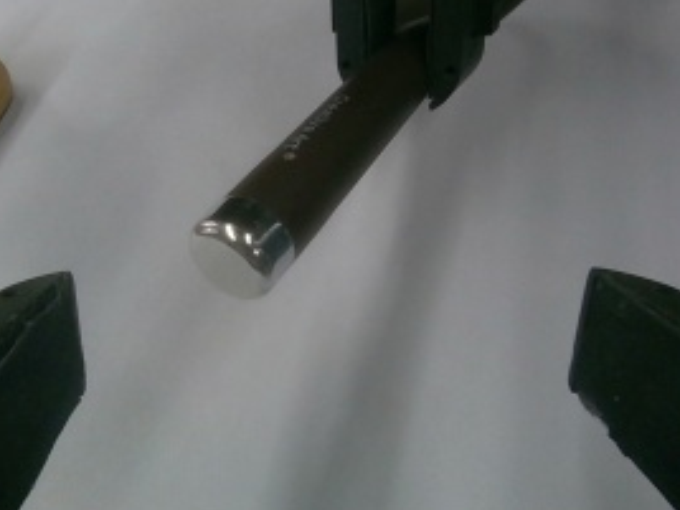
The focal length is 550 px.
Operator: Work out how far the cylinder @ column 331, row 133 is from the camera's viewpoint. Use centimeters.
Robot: 12.2
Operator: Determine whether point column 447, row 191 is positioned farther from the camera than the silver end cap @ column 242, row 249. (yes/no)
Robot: Yes
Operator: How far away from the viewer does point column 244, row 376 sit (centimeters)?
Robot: 17.9
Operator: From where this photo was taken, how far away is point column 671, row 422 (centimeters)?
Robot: 8.0
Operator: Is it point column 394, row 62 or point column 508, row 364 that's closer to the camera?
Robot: point column 394, row 62
